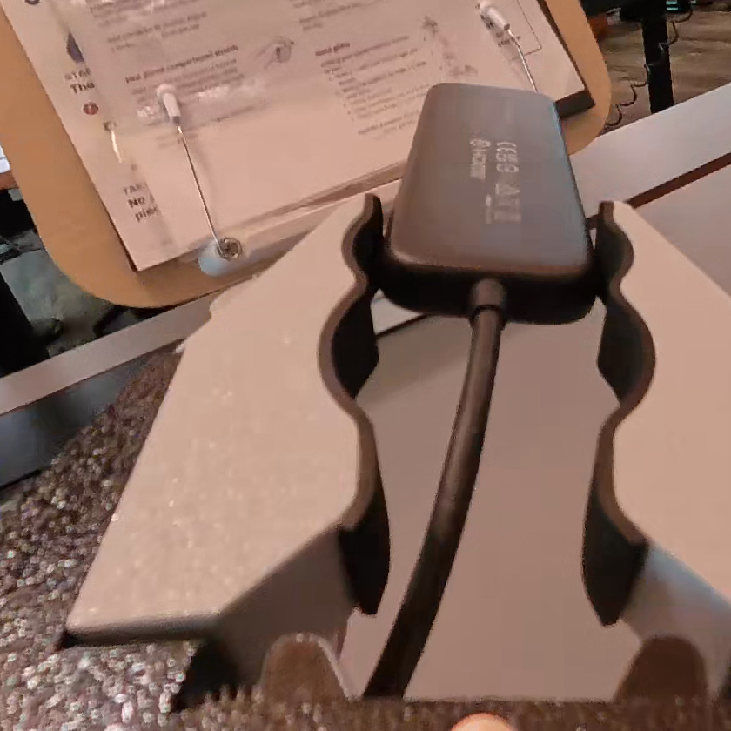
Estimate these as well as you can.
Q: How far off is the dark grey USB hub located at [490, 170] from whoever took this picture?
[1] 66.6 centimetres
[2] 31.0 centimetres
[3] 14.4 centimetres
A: 3
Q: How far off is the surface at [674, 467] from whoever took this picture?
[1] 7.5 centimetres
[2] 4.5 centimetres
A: 1
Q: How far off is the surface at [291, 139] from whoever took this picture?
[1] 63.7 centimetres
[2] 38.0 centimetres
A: 2
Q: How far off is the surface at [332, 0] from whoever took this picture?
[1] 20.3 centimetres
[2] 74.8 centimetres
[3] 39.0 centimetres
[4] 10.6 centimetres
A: 3
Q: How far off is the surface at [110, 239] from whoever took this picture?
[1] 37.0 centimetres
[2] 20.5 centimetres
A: 1
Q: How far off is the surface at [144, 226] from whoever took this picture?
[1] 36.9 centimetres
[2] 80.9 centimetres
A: 1
